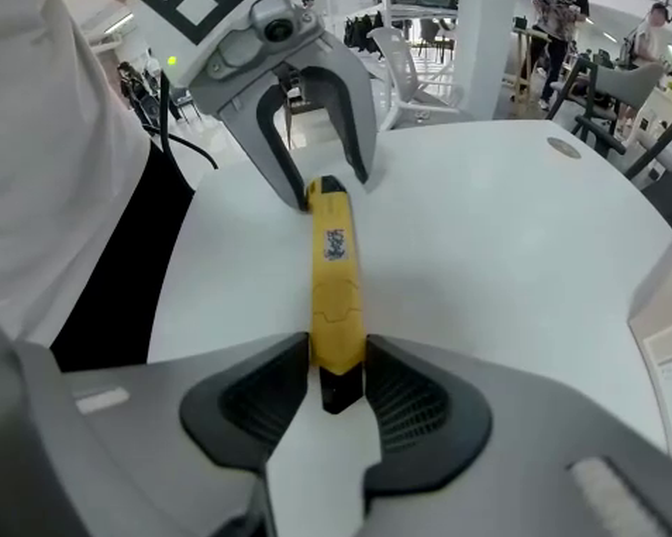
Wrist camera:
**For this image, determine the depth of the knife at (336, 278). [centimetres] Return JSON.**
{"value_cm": 13.2}

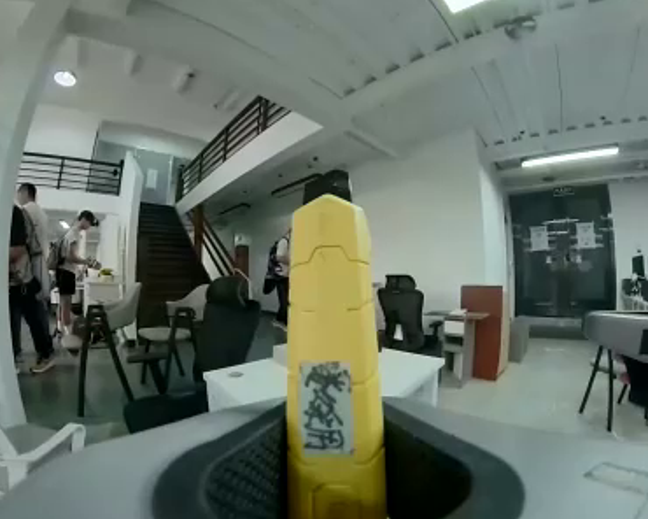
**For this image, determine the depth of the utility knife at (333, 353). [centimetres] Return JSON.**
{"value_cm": 9.3}

